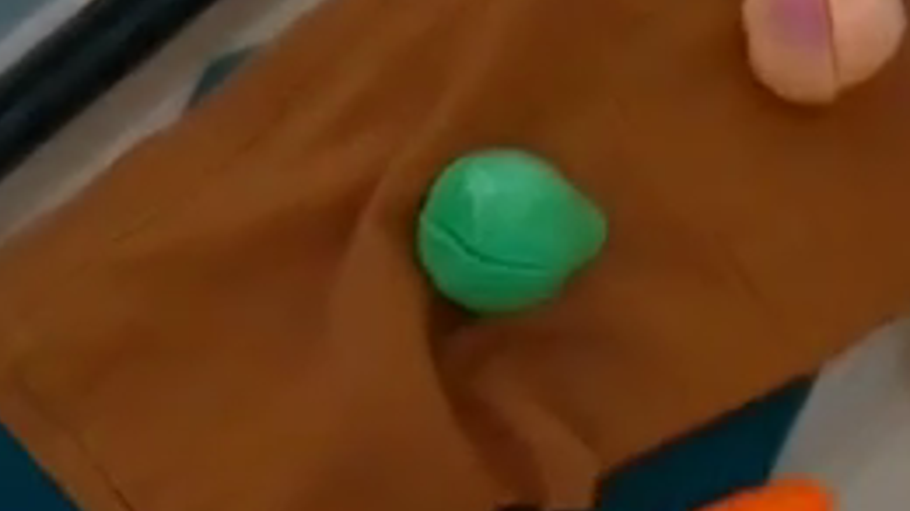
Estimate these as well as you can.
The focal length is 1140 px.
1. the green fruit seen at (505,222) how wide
about 50 millimetres
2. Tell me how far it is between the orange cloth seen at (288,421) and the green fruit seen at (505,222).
about 90 millimetres
